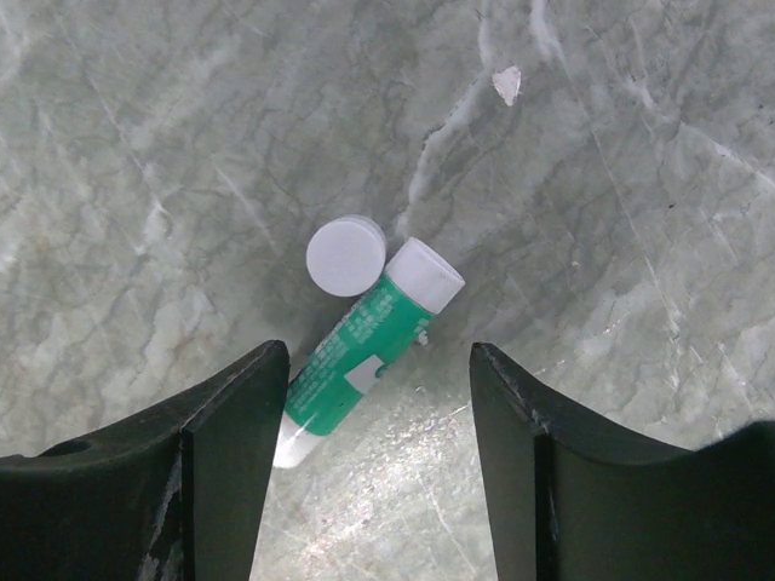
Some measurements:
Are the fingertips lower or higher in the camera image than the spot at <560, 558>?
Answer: The fingertips are higher in the camera image.
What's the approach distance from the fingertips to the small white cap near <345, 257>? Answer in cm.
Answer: 1.1 centimetres more.
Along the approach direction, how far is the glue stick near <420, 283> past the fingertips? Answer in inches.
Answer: About 0.3 inches along the axis.
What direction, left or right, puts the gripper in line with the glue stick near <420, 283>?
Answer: Hmm, right.
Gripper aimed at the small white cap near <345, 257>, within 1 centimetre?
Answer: no
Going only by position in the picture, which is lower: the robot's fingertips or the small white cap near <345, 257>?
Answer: In the picture, the robot's fingertips appear lower than the small white cap near <345, 257>.
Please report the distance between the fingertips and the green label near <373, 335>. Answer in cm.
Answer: Estimated at 1.2 centimetres.
